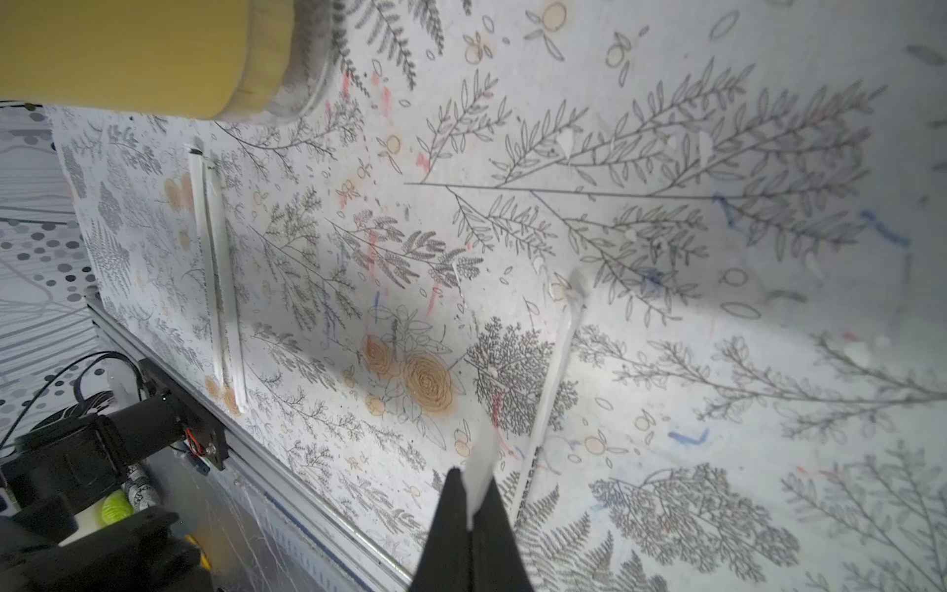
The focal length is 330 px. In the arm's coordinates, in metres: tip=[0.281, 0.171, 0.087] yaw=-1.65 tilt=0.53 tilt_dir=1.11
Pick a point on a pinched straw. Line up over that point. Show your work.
Pinched straw: at (481, 461)
Spot straight below the gripper: (543, 375)
Error right in the image ≈ 0.002 m
Error up in the image ≈ 0.007 m (as if seen from straight overhead; perspective puts the point's pixel below the landing spot)
Image right, in the arm's axes = (cos(yaw), sin(yaw)) = (cos(-1.65), sin(-1.65)) = (-0.079, -0.997)
Image up, in the arm's axes = (-sin(yaw), cos(yaw)) = (0.997, -0.079)
Move = error right * image right + error up * image up = 0.002 * (-0.079, -0.997) + 0.007 * (0.997, -0.079) = (0.007, -0.003) m
Goal = tip + move = (0.281, 0.171) + (0.007, -0.003) = (0.288, 0.168) m
Distance to move = sqrt(0.007^2 + (-0.003)^2) = 0.008 m
Lined up before the move (within 0.02 m)? 0.008 < 0.02, so yes
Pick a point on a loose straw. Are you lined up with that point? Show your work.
Loose straw: at (556, 380)
Spot straight below the gripper: (543, 375)
Error right in the image ≈ 0.007 m
Error up in the image ≈ 0.002 m
Image right, in the arm's axes = (cos(yaw), sin(yaw)) = (cos(-1.65), sin(-1.65)) = (-0.079, -0.997)
Image up, in the arm's axes = (-sin(yaw), cos(yaw)) = (0.997, -0.079)
Move = error right * image right + error up * image up = 0.007 * (-0.079, -0.997) + 0.002 * (0.997, -0.079) = (0.001, -0.007) m
Goal = tip + move = (0.281, 0.171) + (0.001, -0.007) = (0.282, 0.164) m
Distance to move = sqrt(0.001^2 + (-0.007)^2) = 0.007 m
Lined up (within 0.02 m)? 0.007 < 0.02, so yes
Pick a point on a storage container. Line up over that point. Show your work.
Storage container: at (128, 51)
Spot straight below the gripper: (543, 375)
Error right in the image ≈ -0.130 m
Error up in the image ≈ 0.119 m
Image right, in the arm's axes = (cos(yaw), sin(yaw)) = (cos(-1.65), sin(-1.65)) = (-0.079, -0.997)
Image up, in the arm's axes = (-sin(yaw), cos(yaw)) = (0.997, -0.079)
Move = error right * image right + error up * image up = -0.130 * (-0.079, -0.997) + 0.119 * (0.997, -0.079) = (0.129, 0.120) m
Goal = tip + move = (0.281, 0.171) + (0.129, 0.120) = (0.410, 0.291) m
Distance to move = sqrt(0.129^2 + 0.120^2) = 0.176 m
Lined up before the move (within 0.02 m)? 0.176 >= 0.02, so no
